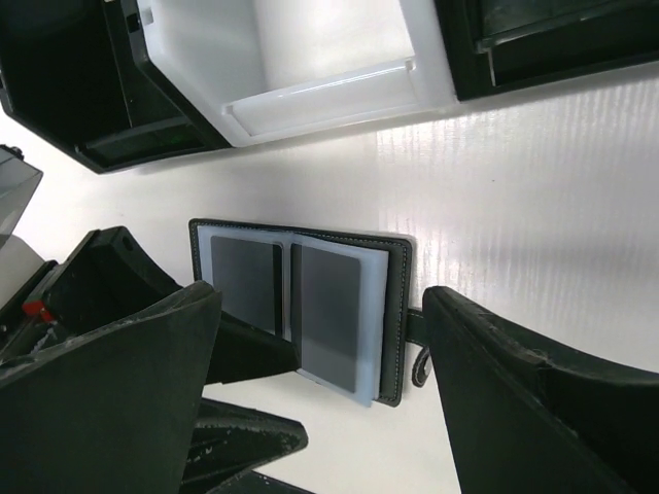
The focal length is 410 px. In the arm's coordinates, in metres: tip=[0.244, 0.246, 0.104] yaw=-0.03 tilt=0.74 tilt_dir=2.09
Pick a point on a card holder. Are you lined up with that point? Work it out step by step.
Card holder: pixel (389, 349)
Going straight down, the gripper lands at: (394, 238)
Offset right in the image ≈ 0.002 m
Offset up in the image ≈ -0.068 m
Image right, in the arm's axes = (cos(yaw), sin(yaw)) = (cos(-0.03), sin(-0.03)) = (1.000, -0.030)
Image up, in the arm's axes = (-sin(yaw), cos(yaw)) = (0.030, 1.000)
Move = offset right × image right + offset up × image up = 0.002 × (1.000, -0.030) + (-0.068) × (0.030, 1.000) = (0.000, -0.068) m
Target = tip + move = (0.244, 0.246) + (0.000, -0.068) = (0.244, 0.178) m
Distance to move = √(0.000² + (-0.068)²) = 0.068 m
Lined up (within 0.02 m)? 0.068 ≥ 0.02, so no
